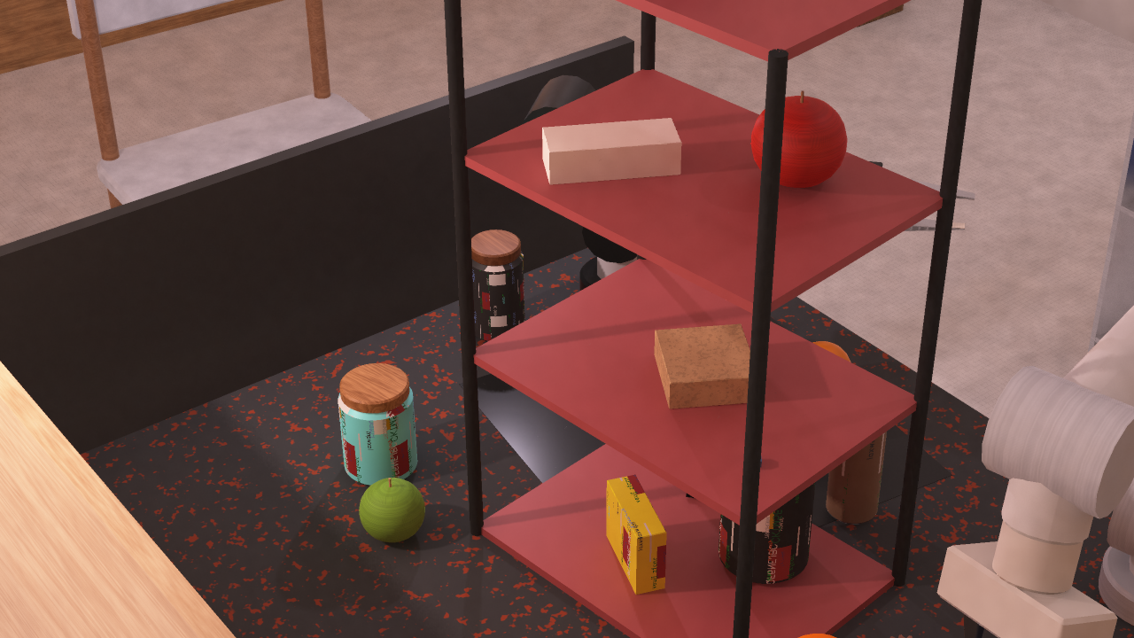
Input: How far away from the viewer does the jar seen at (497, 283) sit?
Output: About 6.7 feet.
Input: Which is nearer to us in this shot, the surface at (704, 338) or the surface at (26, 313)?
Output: The surface at (704, 338).
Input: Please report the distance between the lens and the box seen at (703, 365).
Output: About 5.3 feet.
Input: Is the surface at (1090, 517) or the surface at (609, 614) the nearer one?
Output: The surface at (1090, 517).
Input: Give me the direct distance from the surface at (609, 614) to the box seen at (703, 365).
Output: About 0.9 feet.
